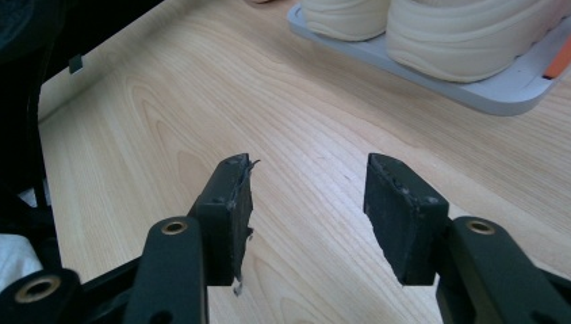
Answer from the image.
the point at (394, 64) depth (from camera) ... 230 millimeters
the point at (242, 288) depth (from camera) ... 180 millimeters
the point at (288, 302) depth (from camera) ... 168 millimeters
